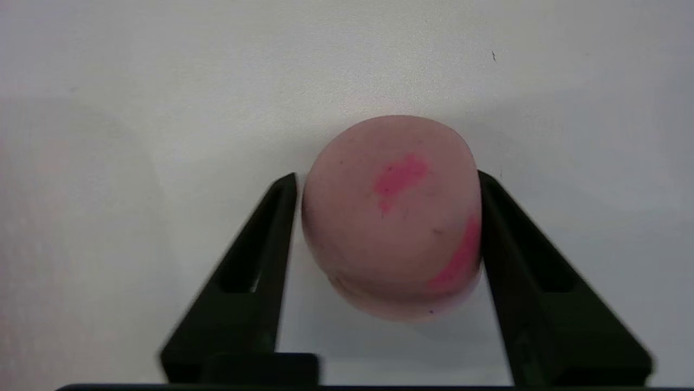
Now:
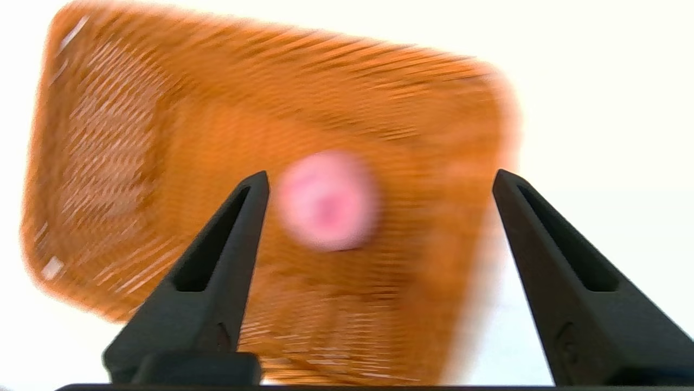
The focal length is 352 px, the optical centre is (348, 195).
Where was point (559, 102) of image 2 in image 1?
[180, 44]
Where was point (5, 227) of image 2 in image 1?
out of view
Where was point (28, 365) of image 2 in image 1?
out of view
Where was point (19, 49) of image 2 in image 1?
out of view
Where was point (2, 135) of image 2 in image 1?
out of view
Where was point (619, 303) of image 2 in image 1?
on the gripper
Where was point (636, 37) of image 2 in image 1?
out of view
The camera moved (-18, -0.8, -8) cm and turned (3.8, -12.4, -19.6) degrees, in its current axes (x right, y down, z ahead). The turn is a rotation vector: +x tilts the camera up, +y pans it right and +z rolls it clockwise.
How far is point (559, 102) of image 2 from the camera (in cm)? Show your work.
Same point in image 1: (180, 44)
Lens distortion: small
Without the rotation = (180, 44) rotated by (-3.8, 12.4, 19.6) degrees = (318, 48)
Disparity in x = 318 - 559 = -241 px
Pixels from centre = 318 - 348 = -30 px
Depth = (focal length × move right - pixels from centre × move ahead) / disparity = (352 × (-18) - (-30) × (-8)) / (-241) = (-6336 - 240) / (-241) = -6576 / (-241) = 27.3 cm
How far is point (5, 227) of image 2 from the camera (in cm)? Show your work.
Same point in image 1: out of view, so can't triangulate
Estimated depth ≈ 42.5 cm
